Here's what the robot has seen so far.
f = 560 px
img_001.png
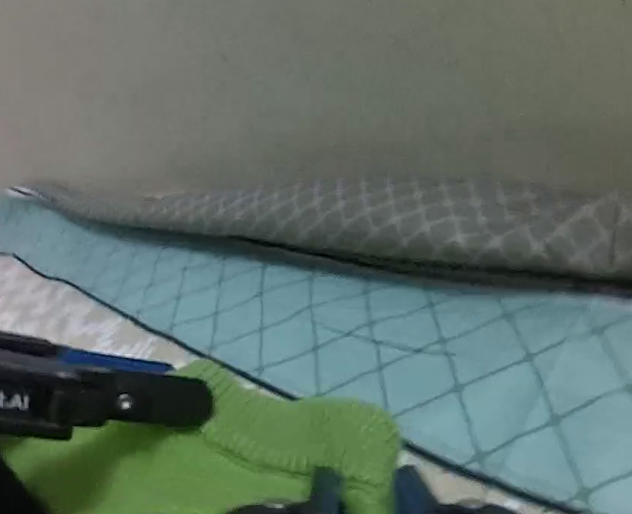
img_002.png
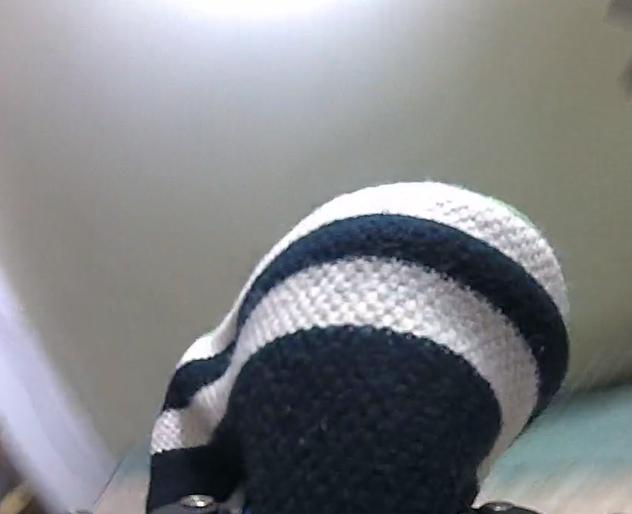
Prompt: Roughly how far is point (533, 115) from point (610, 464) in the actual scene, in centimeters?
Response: 24.6 centimetres

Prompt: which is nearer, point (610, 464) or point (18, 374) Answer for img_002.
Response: Point (610, 464)

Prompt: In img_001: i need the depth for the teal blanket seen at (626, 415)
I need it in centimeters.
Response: 14.1 centimetres

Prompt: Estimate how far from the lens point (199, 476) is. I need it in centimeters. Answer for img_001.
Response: 15.8 centimetres

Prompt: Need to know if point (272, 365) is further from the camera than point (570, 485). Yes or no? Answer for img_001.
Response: Yes

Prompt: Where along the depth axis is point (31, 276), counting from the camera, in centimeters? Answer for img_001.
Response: 42.3 centimetres

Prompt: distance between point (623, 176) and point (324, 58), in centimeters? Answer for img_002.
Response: 23.2 centimetres

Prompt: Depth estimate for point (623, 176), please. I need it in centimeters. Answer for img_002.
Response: 34.9 centimetres

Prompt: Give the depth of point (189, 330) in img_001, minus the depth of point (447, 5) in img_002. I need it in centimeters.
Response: -10.2 centimetres

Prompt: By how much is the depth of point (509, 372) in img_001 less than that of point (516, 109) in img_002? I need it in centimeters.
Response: 19.7 centimetres

